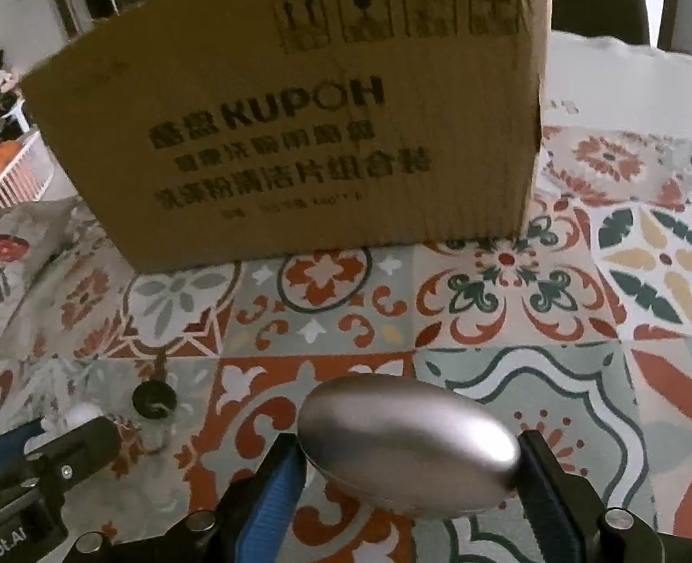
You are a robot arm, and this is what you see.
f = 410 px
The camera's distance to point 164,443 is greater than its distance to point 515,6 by 5.7cm.
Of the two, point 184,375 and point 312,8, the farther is point 184,375.
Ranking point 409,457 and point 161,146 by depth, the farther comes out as point 161,146.
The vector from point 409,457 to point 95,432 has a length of 12.5cm.
